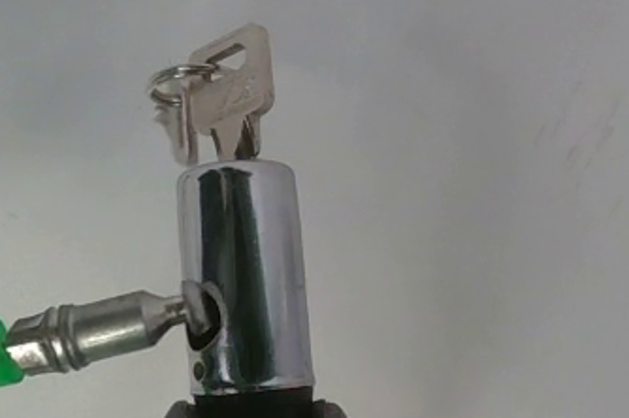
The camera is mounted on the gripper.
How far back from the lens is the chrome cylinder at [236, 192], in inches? Approximately 5.4 inches
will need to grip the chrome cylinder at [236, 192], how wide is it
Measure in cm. Approximately 1.9 centimetres
